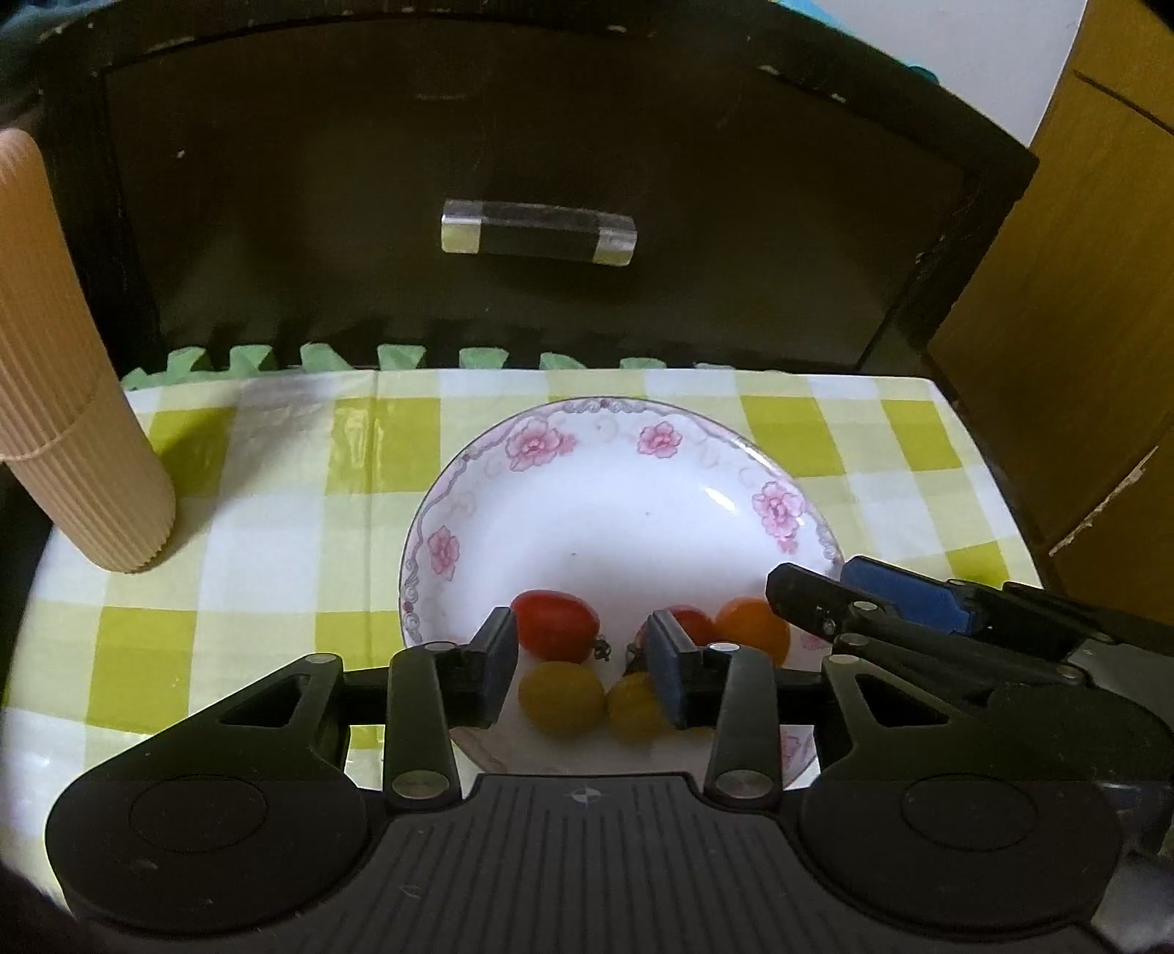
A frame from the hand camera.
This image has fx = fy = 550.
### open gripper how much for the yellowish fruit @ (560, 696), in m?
About 0.030 m.

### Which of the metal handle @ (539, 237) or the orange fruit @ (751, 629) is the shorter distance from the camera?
That's the orange fruit.

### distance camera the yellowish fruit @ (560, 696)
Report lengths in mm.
176 mm from the camera.

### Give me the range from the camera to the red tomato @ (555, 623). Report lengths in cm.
Close to 18.7 cm.

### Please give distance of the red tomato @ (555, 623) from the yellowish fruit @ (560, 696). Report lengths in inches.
Looks like 1.0 in.

